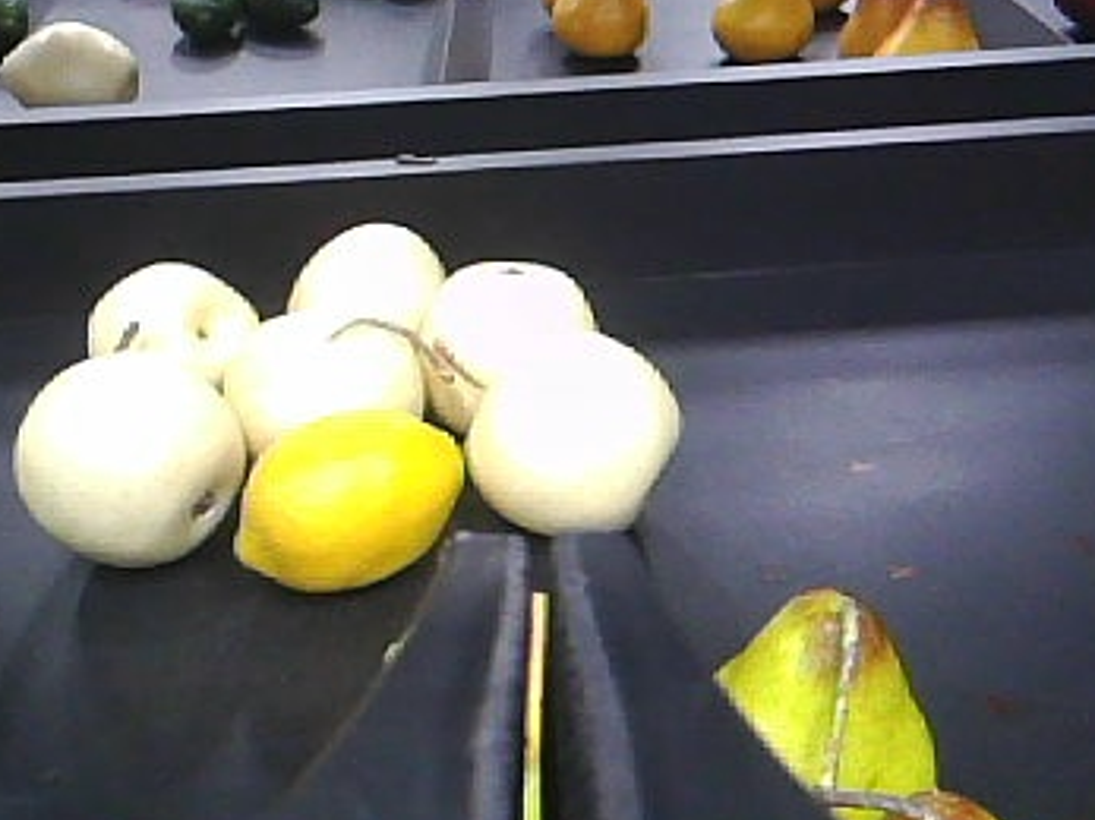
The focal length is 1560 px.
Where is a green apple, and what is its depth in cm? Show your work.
Pixel: (130, 449)
Edge pixels: (52, 379), (206, 533)
Apparent size = √((206 − 52)² + (533 − 379)²) = 218 px
Physical size ≈ 8.5 cm
Depth = focal length × physical size ÷ apparent size = 1560 × 8.5 ÷ 218 = 60.8 cm
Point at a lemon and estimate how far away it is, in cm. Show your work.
Pixel: (348, 499)
Edge pixels: (241, 501), (455, 501)
Apparent size = 455 − 241 = 214 px
Physical size ≈ 8.1 cm
Depth = focal length × physical size ÷ apparent size = 1560 × 8.1 ÷ 214 = 59.0 cm
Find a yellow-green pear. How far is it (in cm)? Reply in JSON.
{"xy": [825, 689], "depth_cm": 42.6}
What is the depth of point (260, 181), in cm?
82.3
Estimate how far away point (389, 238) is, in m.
0.74
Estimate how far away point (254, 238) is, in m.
0.83
